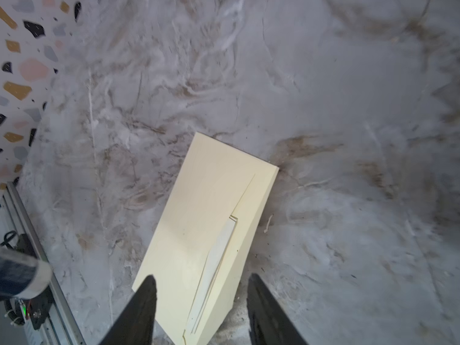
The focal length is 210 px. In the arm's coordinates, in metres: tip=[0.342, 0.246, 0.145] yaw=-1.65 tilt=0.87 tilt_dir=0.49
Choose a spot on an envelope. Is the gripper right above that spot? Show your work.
Envelope: at (195, 258)
Where the gripper would land: (269, 251)
Offset right in the picture ≈ -0.086 m
Offset up in the picture ≈ -0.012 m
Picture right, in the arm's axes = (cos(yaw), sin(yaw)) = (cos(-1.65), sin(-1.65)) = (-0.079, -0.997)
Picture up, in the arm's axes = (-sin(yaw), cos(yaw)) = (0.997, -0.079)
Move = offset right × picture right + offset up × picture up = -0.086 × (-0.079, -0.997) + (-0.012) × (0.997, -0.079) = (-0.005, 0.087) m
New position = tip + move = (0.342, 0.246) + (-0.005, 0.087) = (0.337, 0.333) m
Length of the move = √((-0.005)² + 0.087²) = 0.087 m
Lined up (within 0.02 m)? 0.087 ≥ 0.02, so no
